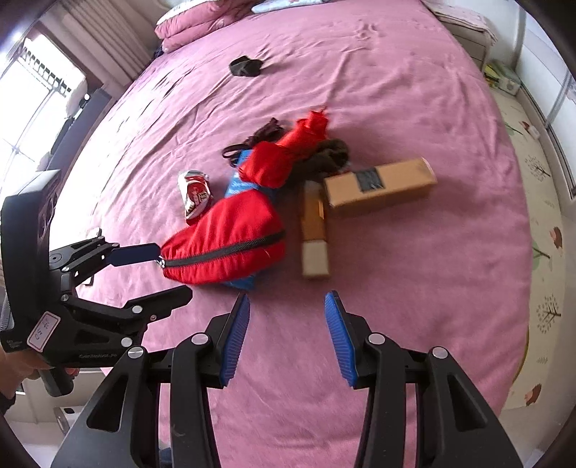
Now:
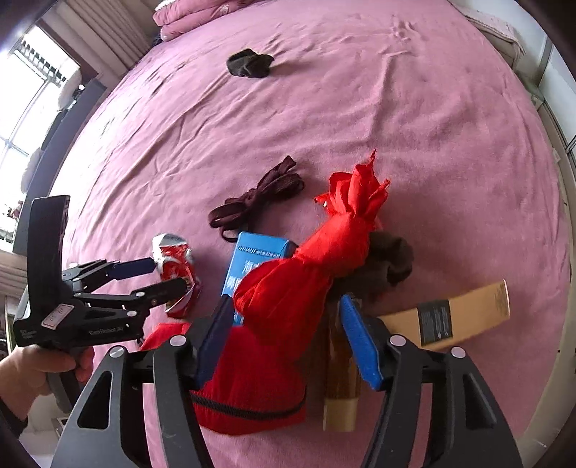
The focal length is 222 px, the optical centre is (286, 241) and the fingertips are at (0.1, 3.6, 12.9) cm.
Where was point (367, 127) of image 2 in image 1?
[325, 97]
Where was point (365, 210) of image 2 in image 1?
[315, 127]
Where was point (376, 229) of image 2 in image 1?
[324, 139]
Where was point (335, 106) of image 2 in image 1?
[305, 88]
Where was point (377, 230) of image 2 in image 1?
[325, 139]
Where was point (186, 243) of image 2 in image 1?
[205, 174]
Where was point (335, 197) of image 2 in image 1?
[298, 126]
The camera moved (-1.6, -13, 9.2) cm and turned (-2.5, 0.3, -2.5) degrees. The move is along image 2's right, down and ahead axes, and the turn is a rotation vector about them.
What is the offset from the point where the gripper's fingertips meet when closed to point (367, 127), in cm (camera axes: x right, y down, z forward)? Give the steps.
Match in image 1: (325, 97)
Lens distortion: too large to triangulate
Estimated depth ~ 21.9 cm
Right of the camera ~ 9.4 cm
Down from the camera ~ -13.2 cm
Offset = (right, down, depth) - fingertips = (9.4, -13.2, 21.9) - (0.1, 3.6, 12.9) = (9.3, -16.8, 9.0) cm
Between the fingers? no
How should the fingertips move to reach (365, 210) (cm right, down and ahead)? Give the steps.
Match in image 1: (315, 127)
Lens distortion: too large to triangulate
Estimated depth ~ 15.0 cm
Right of the camera ~ 5.6 cm
Down from the camera ~ -2.2 cm
Offset = (right, down, depth) - fingertips = (5.6, -2.2, 15.0) - (0.1, 3.6, 12.9) = (5.5, -5.8, 2.1) cm
Between the fingers? no
